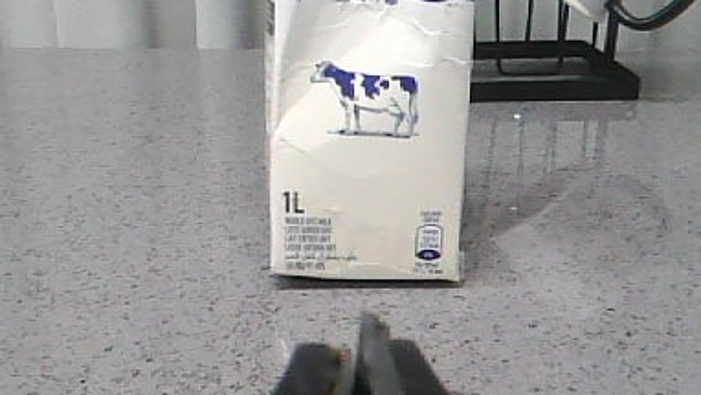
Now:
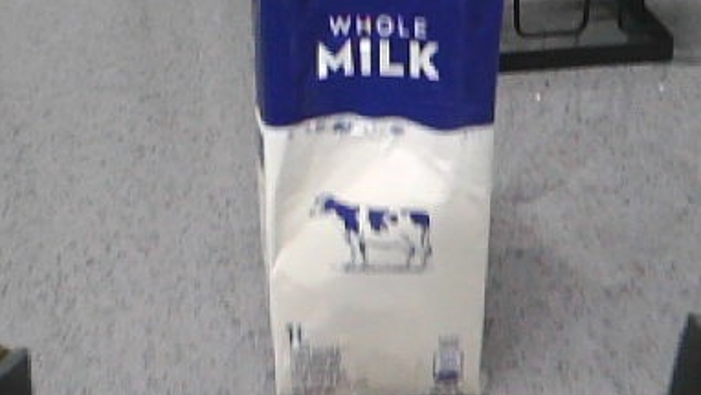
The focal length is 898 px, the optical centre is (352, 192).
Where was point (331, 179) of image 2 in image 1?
[331, 46]
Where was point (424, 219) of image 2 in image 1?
[412, 85]
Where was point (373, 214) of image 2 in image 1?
[367, 78]
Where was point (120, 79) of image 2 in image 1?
[133, 96]
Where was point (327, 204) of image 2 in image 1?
[327, 70]
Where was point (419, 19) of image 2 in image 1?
out of view
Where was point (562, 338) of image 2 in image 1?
[534, 252]
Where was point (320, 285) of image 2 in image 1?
[317, 148]
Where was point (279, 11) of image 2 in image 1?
out of view
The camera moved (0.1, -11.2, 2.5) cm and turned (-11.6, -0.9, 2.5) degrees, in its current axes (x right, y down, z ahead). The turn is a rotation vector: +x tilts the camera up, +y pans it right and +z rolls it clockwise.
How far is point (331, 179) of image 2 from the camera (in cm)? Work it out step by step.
Same point in image 1: (331, 46)
Lens distortion: small
Without the rotation = (331, 46) rotated by (11.6, 0.9, -2.5) degrees = (334, -149)
Shift in y = -149 - 179 = -328 px
Pixels from centre = -149 - 192 = -341 px
Depth = (focal length × move down - pixels from centre × move ahead) / shift = (898 × (-11.2) - (-341) × 2.5) / (-328) = (-10057.6 - (-852.5)) / (-328) = -9205.1 / (-328) = 28.1 cm
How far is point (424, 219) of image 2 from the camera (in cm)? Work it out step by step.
Same point in image 1: (412, 85)
Lens distortion: small
Without the rotation = (412, 85) rotated by (11.6, 0.9, -2.5) degrees = (420, -110)
Shift in y = -110 - 219 = -329 px
Pixels from centre = -110 - 192 = -302 px
Depth = (focal length × move down - pixels from centre × move ahead) / shift = (898 × (-11.2) - (-302) × 2.5) / (-329) = (-10057.6 - (-755)) / (-329) = -9302.6 / (-329) = 28.3 cm
